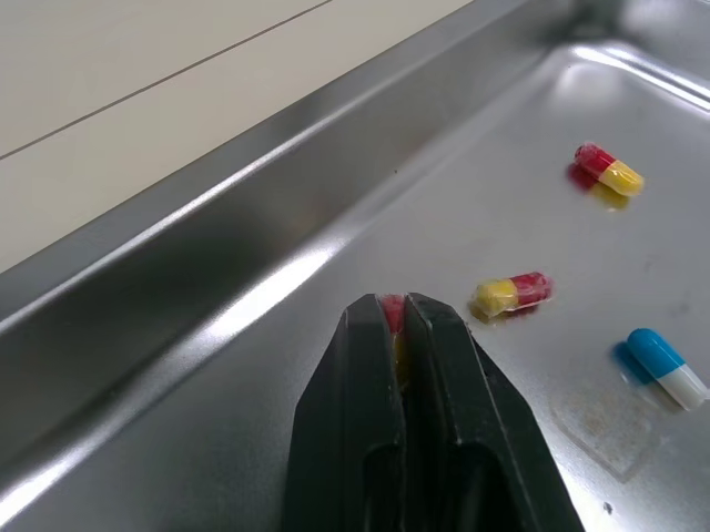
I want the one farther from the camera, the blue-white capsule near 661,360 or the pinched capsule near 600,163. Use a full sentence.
In terms of distance to the camera, between the blue-white capsule near 661,360 and the pinched capsule near 600,163 the larger belongs to the pinched capsule.
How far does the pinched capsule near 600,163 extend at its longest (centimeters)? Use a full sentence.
The longest visible dimension of the pinched capsule near 600,163 is 2.2cm.
